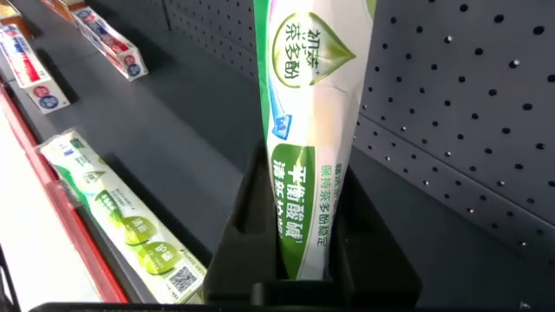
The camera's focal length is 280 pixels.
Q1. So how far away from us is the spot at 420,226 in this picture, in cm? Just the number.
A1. 29.7

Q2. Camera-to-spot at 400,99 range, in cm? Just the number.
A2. 28.8

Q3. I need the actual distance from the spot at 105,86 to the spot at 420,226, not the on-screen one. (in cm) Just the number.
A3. 50.8

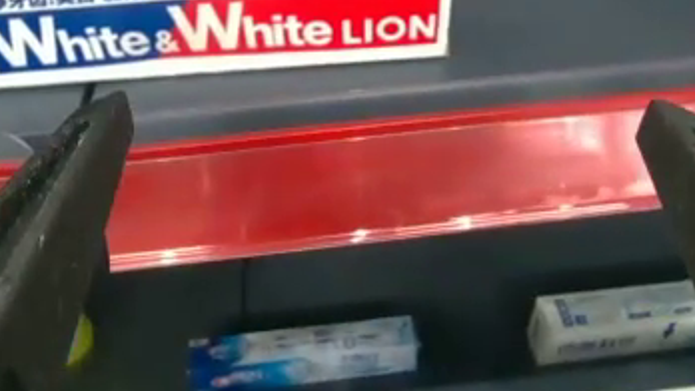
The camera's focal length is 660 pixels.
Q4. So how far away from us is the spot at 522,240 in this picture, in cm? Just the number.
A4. 69.4

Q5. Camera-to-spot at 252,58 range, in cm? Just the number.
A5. 21.8

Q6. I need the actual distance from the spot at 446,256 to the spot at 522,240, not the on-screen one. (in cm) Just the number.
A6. 8.3

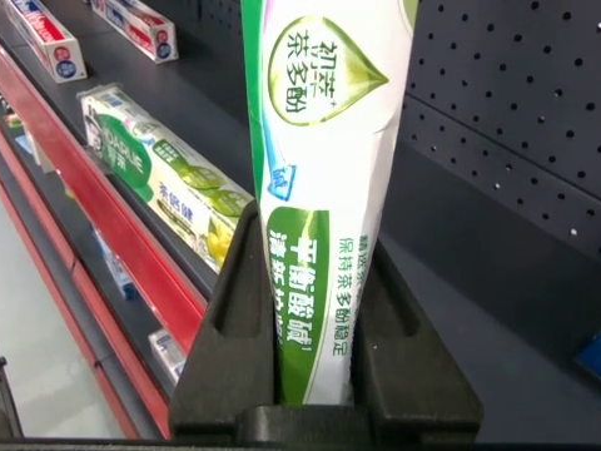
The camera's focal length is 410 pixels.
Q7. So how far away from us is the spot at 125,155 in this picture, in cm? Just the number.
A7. 32.6

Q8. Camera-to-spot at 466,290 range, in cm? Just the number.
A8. 33.4

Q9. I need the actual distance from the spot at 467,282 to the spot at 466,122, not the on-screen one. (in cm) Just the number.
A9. 16.4

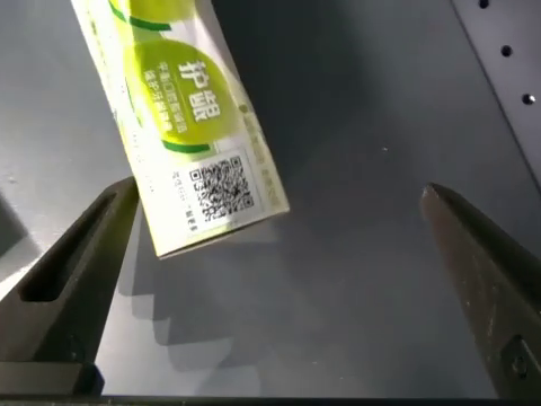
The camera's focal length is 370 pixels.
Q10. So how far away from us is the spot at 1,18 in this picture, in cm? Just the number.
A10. 13.5

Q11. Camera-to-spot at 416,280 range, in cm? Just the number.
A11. 18.1

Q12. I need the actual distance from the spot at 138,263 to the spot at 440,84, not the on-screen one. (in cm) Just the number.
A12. 16.6

